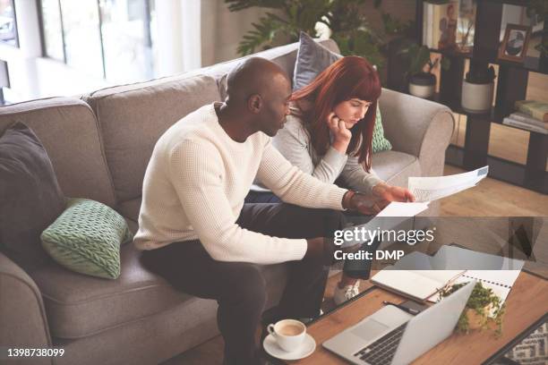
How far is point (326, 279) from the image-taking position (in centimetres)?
225

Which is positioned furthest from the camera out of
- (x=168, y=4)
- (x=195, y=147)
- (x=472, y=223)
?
(x=168, y=4)

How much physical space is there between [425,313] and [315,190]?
772 millimetres

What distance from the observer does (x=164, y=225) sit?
1.99 metres

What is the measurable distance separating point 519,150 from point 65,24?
269 cm

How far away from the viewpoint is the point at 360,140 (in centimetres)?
249

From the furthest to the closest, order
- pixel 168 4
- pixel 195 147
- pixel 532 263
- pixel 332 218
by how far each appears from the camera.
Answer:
pixel 168 4
pixel 532 263
pixel 332 218
pixel 195 147

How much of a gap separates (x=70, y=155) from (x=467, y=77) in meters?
2.26

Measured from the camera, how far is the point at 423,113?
2.90 metres

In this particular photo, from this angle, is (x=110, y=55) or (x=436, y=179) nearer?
(x=436, y=179)

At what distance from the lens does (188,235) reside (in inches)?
79.5

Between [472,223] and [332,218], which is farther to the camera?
[472,223]

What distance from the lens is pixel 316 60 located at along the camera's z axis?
2.80 meters

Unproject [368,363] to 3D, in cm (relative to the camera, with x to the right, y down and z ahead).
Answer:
(21, 41, 161)

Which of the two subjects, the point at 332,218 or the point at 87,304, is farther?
the point at 332,218

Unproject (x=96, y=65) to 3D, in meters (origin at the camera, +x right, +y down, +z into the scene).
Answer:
(-1.04, -0.69, 4.21)

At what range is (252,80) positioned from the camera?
1.87 meters

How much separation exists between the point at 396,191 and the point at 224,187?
0.62 meters

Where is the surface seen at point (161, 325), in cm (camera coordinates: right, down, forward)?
(-33, 42, 209)

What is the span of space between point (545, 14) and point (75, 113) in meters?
2.25

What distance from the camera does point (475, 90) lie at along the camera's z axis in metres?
3.69

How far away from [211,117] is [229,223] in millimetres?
302

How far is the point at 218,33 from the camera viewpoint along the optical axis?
159 inches
